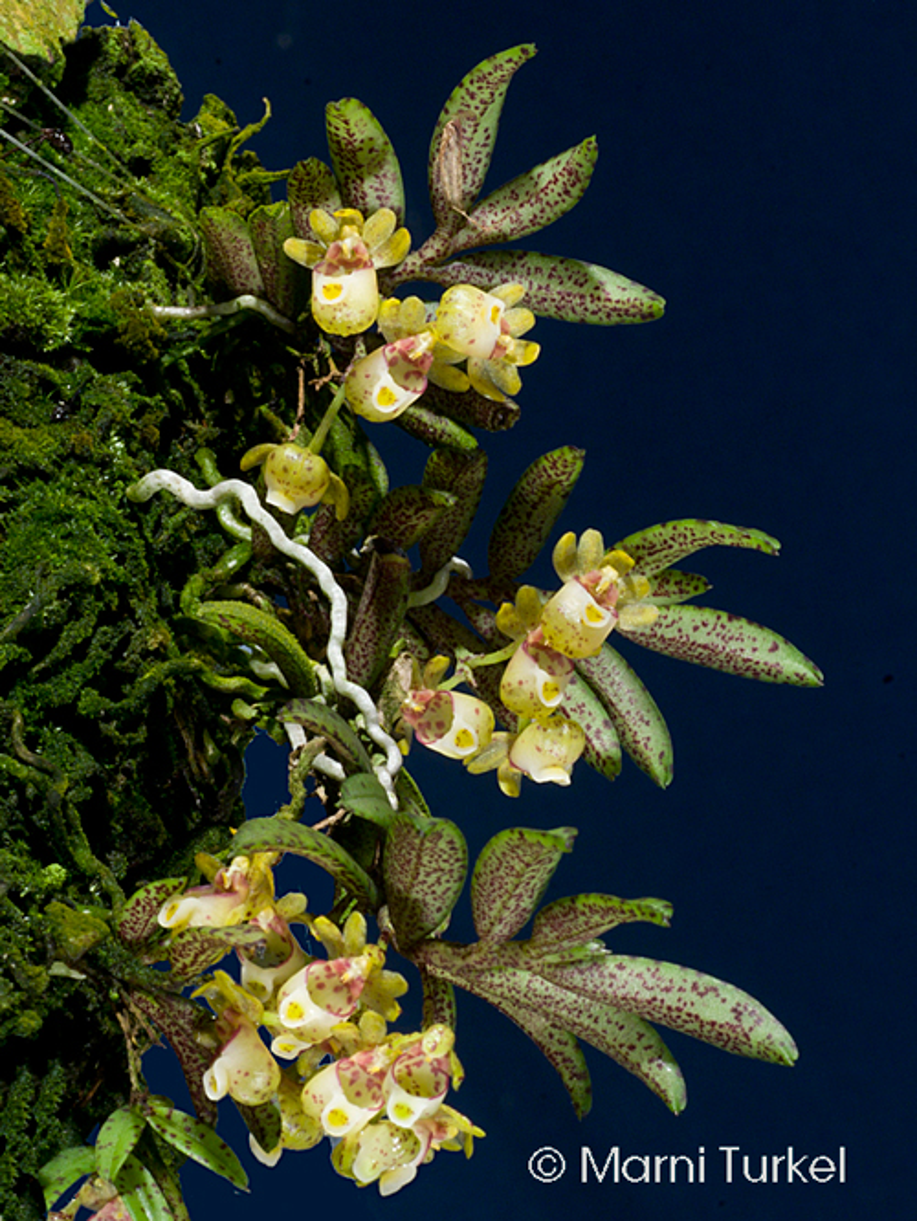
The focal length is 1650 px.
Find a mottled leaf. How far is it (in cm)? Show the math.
Position in the image: (679, 1003)
Edges: (543, 967), (795, 1044)
Apparent span = √((795 - 543)² + (1044 - 967)²) = 264 px
True span ≈ 2.1 cm
Depth = focal length · true span / apparent span = 1650 · 2.1 / 264 = 13.1 cm
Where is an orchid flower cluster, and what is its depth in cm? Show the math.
Position in the image: (320, 1033)
Edges: (198, 860), (419, 1165)
Apparent span = √((419 - 198)² + (1165 - 860)²) = 377 px
True span ≈ 2.9 cm
Depth = focal length · true span / apparent span = 1650 · 2.9 / 377 = 12.7 cm
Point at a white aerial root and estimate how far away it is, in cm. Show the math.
Position in the image: (314, 567)
Edges: (171, 472), (402, 758)
Apparent span = √((402 - 171)² + (758 - 472)²) = 368 px
True span ≈ 3.1 cm
Depth = focal length · true span / apparent span = 1650 · 3.1 / 368 = 13.9 cm
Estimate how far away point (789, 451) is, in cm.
18.7
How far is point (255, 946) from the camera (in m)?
0.130
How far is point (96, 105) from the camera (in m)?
0.150
